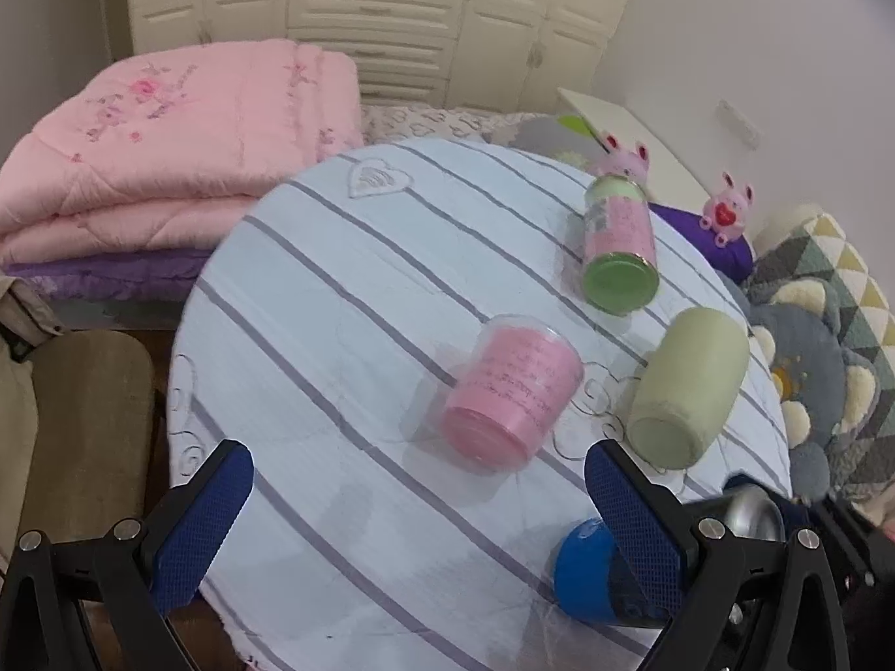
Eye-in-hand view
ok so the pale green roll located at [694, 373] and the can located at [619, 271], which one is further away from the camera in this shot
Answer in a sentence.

Between the pale green roll located at [694, 373] and the can located at [619, 271], the object deeper in the scene is the can.

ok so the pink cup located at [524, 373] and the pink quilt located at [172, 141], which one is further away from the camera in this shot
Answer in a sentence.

Between the pink cup located at [524, 373] and the pink quilt located at [172, 141], the object deeper in the scene is the pink quilt.

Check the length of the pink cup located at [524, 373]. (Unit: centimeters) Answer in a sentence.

Taking its longest dimension, the pink cup located at [524, 373] measures about 8.3 cm.

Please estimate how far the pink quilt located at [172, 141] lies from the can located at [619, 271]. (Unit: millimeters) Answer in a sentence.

The segment joining the pink quilt located at [172, 141] and the can located at [619, 271] has a length of 791 mm.

